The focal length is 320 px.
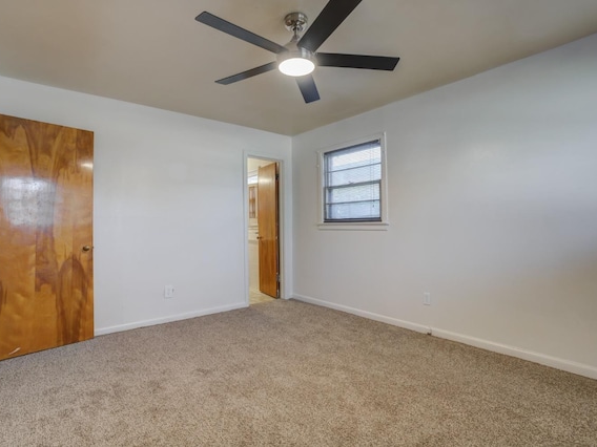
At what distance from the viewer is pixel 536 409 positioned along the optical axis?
1.99 meters

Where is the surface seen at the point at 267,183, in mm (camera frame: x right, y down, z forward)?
(-509, -651, 5125)

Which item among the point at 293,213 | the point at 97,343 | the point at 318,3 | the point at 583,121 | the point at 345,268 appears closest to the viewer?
the point at 318,3

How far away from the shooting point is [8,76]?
9.05 feet

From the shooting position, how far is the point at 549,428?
1.81 m

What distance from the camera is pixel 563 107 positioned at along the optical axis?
254 cm

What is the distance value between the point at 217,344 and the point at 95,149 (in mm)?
2346

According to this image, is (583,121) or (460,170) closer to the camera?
(583,121)

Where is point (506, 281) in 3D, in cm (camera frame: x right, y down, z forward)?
(178, 50, 282)

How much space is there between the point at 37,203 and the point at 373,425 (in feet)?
10.5

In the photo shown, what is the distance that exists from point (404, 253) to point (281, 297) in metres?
2.10

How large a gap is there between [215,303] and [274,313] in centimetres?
78

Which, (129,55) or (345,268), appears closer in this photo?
(129,55)

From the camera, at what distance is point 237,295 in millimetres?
4295

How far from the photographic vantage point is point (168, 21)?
6.87 feet

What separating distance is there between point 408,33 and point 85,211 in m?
3.20

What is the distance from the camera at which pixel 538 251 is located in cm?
266

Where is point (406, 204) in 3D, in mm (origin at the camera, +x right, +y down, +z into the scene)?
(1166, -211, 3522)

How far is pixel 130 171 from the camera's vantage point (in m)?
3.45

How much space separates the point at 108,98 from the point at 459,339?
4.29 m

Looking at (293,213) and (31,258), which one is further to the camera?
(293,213)

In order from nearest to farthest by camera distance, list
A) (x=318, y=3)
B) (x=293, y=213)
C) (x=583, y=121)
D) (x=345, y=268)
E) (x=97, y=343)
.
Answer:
(x=318, y=3) → (x=583, y=121) → (x=97, y=343) → (x=345, y=268) → (x=293, y=213)

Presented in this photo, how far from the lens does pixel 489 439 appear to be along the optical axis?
172 centimetres
